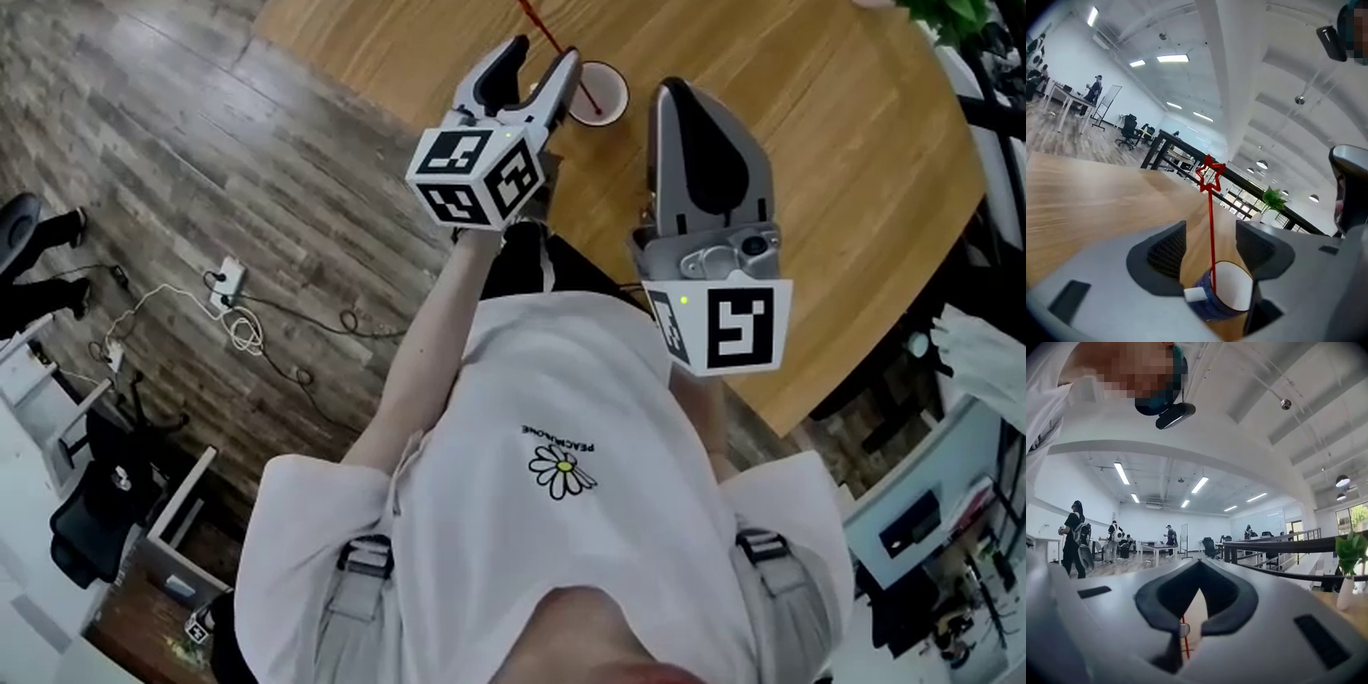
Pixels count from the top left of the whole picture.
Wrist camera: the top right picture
Operator: Quick one: how much further out is point column 1213, row 77 than the plant at column 1272, row 198?
Robot: 2.19m
Operator: Is point column 1173, row 204 nearer to the point the photo was taken from than point column 1134, row 162?
Robot: yes
Operator: Check which of point column 1122, row 144 and point column 1240, row 109 is farther from the camera.
Robot: point column 1122, row 144
